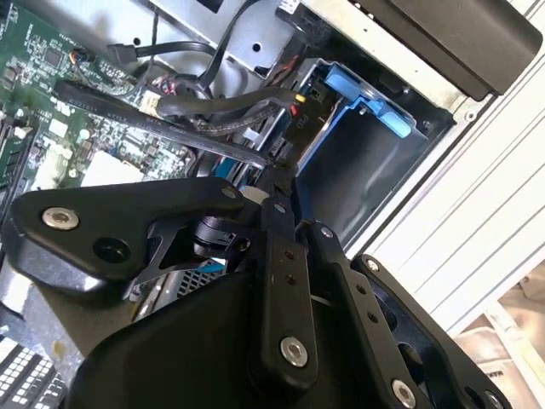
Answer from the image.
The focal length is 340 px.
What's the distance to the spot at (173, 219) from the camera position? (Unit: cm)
Approximately 9.1 cm
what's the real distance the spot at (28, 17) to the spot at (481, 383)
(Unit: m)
Approximately 0.356 m
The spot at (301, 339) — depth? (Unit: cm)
Approximately 6.8 cm
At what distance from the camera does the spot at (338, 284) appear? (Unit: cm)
Approximately 9.2 cm
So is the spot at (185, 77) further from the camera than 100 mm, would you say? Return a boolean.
True
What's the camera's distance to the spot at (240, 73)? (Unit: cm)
Approximately 29.0 cm
